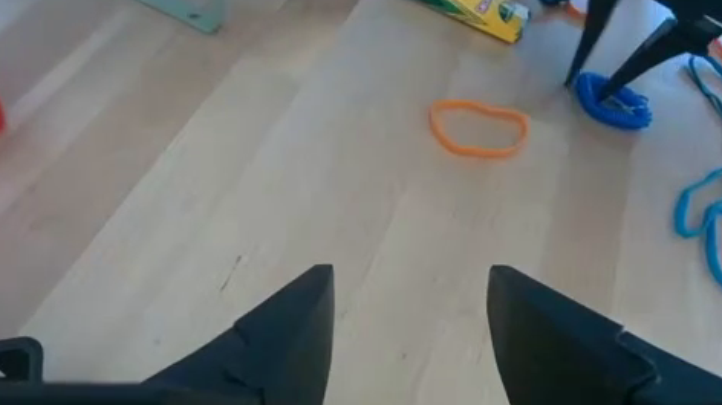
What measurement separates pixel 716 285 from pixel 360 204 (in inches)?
9.23

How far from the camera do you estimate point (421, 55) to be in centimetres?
37.0

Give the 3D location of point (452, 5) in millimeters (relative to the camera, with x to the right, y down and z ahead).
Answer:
(71, -155, 387)

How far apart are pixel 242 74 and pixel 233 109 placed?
1.21 inches

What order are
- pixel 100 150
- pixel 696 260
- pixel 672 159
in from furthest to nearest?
pixel 672 159, pixel 696 260, pixel 100 150

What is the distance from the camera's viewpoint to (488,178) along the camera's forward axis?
325 mm

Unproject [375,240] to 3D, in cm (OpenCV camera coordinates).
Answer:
(0.9, 2.2, 29.0)

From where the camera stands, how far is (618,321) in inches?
11.41

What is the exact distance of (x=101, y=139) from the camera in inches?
11.55

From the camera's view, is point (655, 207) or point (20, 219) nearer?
point (20, 219)

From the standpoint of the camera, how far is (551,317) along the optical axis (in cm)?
7.8

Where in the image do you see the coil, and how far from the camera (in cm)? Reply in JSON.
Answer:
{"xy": [617, 104], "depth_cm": 36.6}

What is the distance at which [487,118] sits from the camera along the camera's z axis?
0.350 meters

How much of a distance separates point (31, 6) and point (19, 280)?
0.198m

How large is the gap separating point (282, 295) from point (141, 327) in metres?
0.191

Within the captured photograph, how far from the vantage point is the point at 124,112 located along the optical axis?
0.305m

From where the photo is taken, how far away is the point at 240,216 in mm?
284

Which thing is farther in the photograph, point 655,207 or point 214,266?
point 655,207
